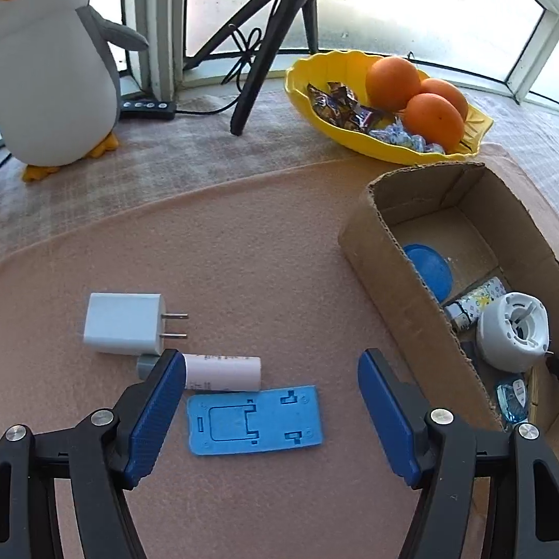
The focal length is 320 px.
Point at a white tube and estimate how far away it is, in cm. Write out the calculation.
Location: (221, 371)
Edges: (222, 391), (223, 355)
Apparent size = √((223 − 222)² + (391 − 355)²) = 36 px
Real size ≈ 2.0 cm
Distance from the camera = focal length × real size ÷ apparent size = 320 × 2.0 ÷ 36 = 17.8 cm
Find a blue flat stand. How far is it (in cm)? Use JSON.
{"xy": [255, 417], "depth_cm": 16.8}
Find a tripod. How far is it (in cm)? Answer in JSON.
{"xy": [272, 30], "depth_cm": 23.2}
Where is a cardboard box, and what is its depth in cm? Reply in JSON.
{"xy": [402, 288], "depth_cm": 17.4}
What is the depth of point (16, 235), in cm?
20.7
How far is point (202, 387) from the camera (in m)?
0.166
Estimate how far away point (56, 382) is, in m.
0.161
